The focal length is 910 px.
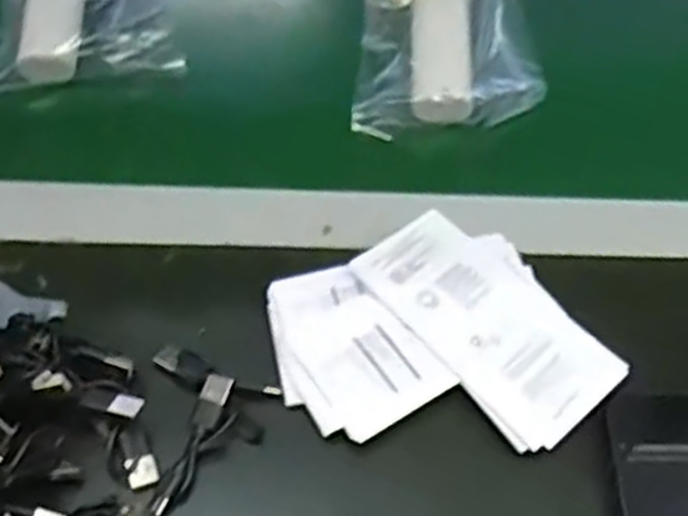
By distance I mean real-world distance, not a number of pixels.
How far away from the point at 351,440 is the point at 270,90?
26.7cm

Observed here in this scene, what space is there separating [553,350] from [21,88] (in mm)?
335

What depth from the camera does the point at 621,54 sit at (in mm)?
892

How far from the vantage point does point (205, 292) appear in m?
0.441

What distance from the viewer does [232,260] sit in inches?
17.94

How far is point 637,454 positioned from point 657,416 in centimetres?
2.2

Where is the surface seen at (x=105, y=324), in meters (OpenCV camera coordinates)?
(-0.113, 0.031, 0.420)

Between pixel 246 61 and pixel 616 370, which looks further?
pixel 246 61

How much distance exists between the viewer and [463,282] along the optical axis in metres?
0.438

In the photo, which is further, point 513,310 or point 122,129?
point 122,129

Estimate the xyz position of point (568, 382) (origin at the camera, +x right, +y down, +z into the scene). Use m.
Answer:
(0.101, 0.057, 0.415)

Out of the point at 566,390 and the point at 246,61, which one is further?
the point at 246,61

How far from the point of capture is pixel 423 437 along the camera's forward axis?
401mm

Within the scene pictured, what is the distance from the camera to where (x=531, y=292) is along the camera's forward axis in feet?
1.449

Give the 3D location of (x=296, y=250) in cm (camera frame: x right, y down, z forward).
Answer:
(-2.5, -0.3, 46.5)

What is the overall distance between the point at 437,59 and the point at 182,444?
28.1 centimetres

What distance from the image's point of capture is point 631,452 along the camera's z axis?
40.0 centimetres

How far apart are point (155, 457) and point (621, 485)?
20.1cm

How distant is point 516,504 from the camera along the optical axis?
0.387 metres

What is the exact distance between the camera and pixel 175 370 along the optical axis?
0.409 meters

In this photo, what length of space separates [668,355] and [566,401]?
58mm
